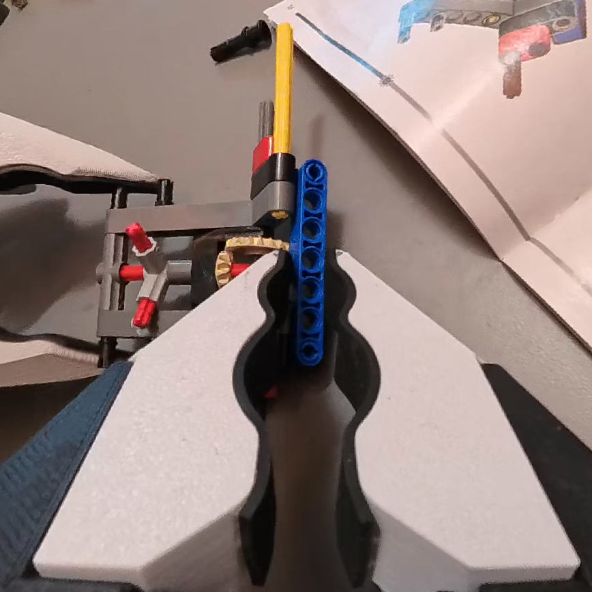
Less than 0.3 metres from the camera: is that where the point at column 330, row 87 is?
Yes
Less than 0.053 metres from the camera: is that where the point at column 554, row 352 is?
No
Less than 0.077 metres from the camera: is that where the point at column 352, row 163 is?
No
Less than 0.3 metres from the camera: is that where the point at column 67, row 339 is?
Yes
Less than 0.1 metres from the camera: is that where the point at column 117, row 511 is?
Yes
Less than 0.027 metres from the camera: is that where the point at column 504, row 582 is?
No
